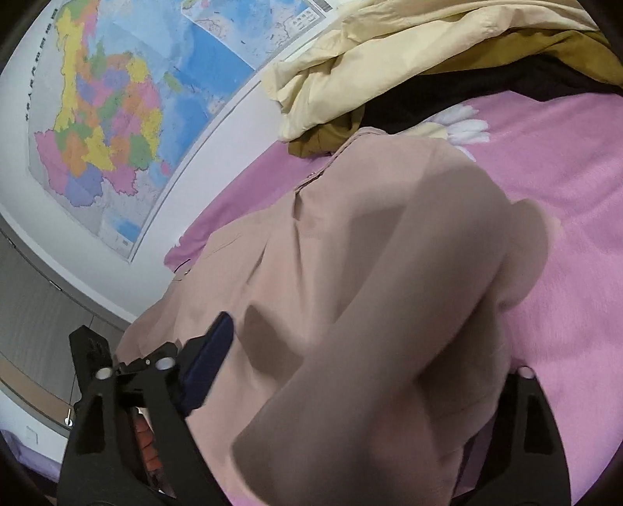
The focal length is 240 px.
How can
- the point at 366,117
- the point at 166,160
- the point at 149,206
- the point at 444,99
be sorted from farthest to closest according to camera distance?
the point at 149,206, the point at 166,160, the point at 366,117, the point at 444,99

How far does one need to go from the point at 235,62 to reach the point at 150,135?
0.22 m

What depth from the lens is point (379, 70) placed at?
15.6cm

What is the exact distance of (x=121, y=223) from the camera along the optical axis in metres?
0.53

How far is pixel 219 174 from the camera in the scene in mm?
421

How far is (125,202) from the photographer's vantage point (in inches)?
18.60

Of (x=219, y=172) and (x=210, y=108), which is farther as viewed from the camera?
(x=219, y=172)

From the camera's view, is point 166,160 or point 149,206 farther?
point 149,206

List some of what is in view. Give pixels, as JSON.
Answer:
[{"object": "multicoloured map", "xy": [109, 117]}, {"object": "pink bedspread", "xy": [565, 195]}, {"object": "tan garment", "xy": [351, 241]}]

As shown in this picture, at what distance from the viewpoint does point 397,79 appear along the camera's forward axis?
151mm

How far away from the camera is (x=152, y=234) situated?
1.860 ft

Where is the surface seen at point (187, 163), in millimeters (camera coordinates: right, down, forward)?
(-243, -172, 398)

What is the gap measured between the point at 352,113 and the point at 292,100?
7.5 centimetres

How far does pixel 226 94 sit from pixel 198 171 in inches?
6.71

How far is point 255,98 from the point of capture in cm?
30.8

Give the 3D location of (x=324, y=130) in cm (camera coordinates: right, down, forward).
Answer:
(1.2, -12.9, 23.2)

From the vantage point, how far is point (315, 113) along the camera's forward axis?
0.21 meters

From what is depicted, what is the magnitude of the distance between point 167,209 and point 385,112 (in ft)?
1.69
